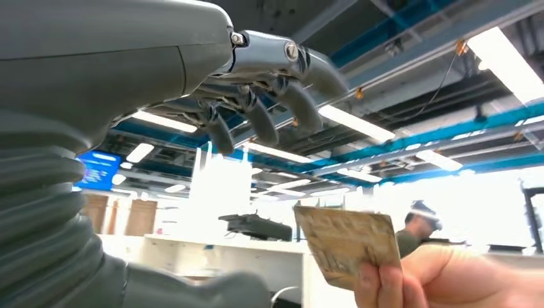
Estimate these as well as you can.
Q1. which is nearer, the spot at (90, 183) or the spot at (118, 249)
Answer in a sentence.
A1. It looks like the spot at (118, 249) is nearer.

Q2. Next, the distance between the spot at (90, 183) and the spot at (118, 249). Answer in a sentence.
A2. I'd say 3.57 m.

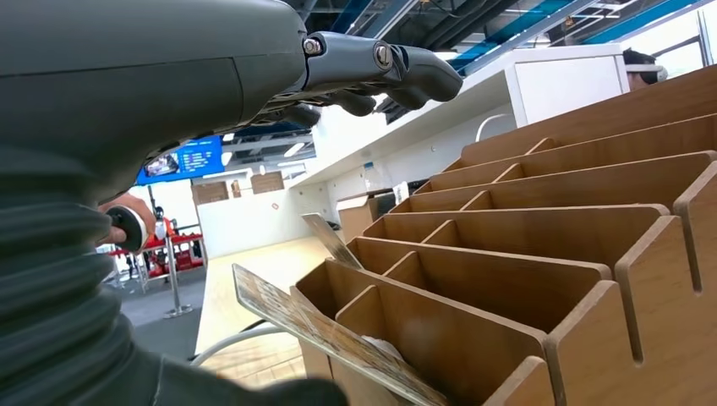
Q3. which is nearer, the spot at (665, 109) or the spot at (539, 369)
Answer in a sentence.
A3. It looks like the spot at (539, 369) is nearer.

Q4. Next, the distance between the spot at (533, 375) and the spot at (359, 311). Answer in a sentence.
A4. I'd say 0.10 m.

